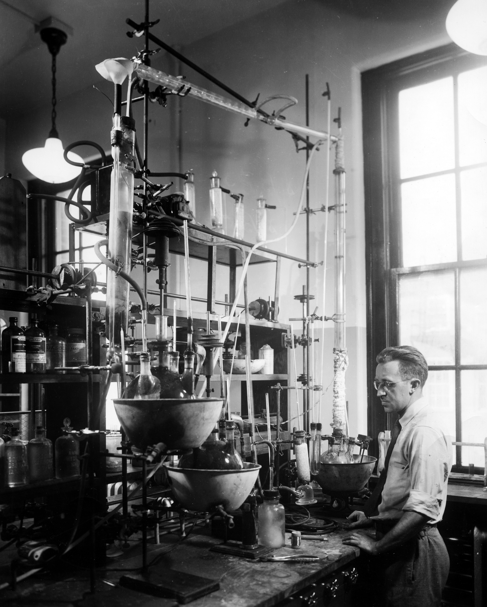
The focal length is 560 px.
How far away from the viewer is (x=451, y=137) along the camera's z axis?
331 centimetres

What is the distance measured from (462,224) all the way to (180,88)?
71.1 inches

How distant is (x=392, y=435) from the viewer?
2.34m

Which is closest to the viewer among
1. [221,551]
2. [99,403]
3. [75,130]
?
[99,403]

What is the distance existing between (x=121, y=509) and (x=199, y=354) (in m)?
0.95

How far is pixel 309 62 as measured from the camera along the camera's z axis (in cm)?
373

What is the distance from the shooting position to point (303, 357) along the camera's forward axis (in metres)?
3.26

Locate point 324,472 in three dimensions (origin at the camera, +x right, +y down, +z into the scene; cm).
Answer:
(36, 75, 248)

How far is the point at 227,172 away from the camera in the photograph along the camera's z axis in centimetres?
404

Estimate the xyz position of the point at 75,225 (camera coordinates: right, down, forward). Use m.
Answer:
(-0.82, -0.38, 2.70)

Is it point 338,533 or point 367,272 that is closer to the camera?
point 338,533

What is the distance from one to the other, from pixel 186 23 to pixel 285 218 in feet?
5.29

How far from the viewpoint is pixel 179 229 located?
217cm

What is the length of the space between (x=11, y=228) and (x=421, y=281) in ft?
7.56

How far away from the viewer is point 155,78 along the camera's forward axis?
2.35m

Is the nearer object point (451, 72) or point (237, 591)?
point (237, 591)

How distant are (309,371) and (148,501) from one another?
1071 mm

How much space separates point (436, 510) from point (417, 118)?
238 cm

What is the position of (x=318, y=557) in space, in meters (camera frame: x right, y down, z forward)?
(0.26, 0.89, 1.94)

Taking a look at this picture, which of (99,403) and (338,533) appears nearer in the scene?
(99,403)

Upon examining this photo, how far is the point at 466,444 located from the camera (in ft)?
9.70

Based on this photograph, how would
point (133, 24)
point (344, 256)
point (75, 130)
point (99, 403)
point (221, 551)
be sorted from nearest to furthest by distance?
point (99, 403) < point (221, 551) < point (133, 24) < point (344, 256) < point (75, 130)

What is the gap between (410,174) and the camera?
3447 millimetres
